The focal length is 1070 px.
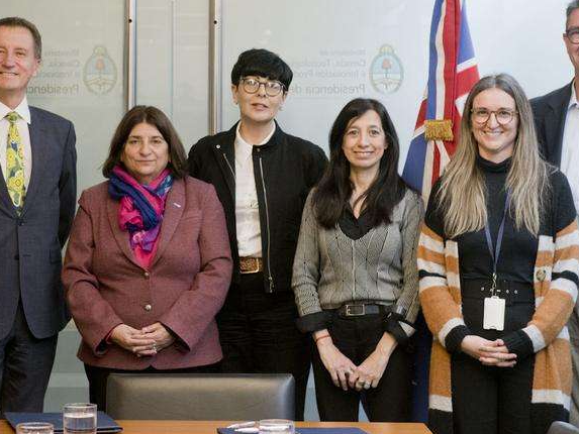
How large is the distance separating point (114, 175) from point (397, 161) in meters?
1.16

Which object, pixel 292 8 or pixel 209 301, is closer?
pixel 209 301

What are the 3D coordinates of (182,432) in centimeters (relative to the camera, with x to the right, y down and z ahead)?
(-30, 60, 297)

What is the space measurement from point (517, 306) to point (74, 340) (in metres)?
2.51

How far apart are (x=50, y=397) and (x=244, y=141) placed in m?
1.87

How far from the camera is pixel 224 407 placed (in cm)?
333

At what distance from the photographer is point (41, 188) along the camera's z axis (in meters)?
4.42

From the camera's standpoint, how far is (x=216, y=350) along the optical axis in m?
4.28

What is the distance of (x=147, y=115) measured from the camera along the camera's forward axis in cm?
428

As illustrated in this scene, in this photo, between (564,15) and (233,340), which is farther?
(564,15)

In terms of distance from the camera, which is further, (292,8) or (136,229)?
(292,8)

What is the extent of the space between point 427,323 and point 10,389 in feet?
5.76

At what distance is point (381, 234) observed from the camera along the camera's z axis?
14.0 ft

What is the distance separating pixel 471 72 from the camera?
5019 millimetres

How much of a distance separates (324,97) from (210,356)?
184 cm

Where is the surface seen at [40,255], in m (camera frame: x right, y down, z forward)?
(-1.04, 0.16, 4.42)

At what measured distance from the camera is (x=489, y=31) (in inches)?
220

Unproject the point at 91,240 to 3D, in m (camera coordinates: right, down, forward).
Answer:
(-0.79, 0.10, 4.24)

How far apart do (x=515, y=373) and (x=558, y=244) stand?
509 millimetres

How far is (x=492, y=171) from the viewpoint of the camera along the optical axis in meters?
4.14

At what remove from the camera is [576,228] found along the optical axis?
4.10 meters
